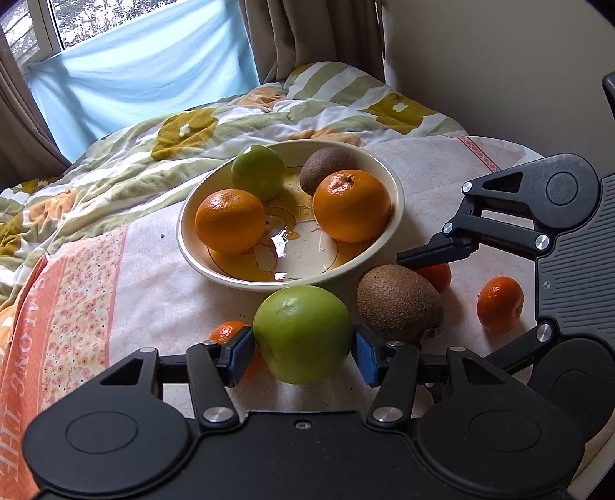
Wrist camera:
1. Would you mind estimating how wide the green fruit @ (x=302, y=327) is?
(a) 2.9 cm
(b) 8.4 cm
(c) 4.9 cm
(c) 4.9 cm
2. Okay, the green fruit @ (x=302, y=327) versus the patterned quilt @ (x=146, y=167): which one's closer to the camera?
(a) the patterned quilt
(b) the green fruit
(b) the green fruit
3. Between the patterned quilt @ (x=146, y=167) and the green fruit @ (x=302, y=327), how far is it?
(a) 127.7 cm
(b) 89.3 cm
(c) 43.6 cm
(d) 62.4 cm
(b) 89.3 cm
4. Work out how far the kiwi @ (x=398, y=302) is from the camera's viewpoint.
(a) 24.4 cm
(b) 15.7 cm
(b) 15.7 cm
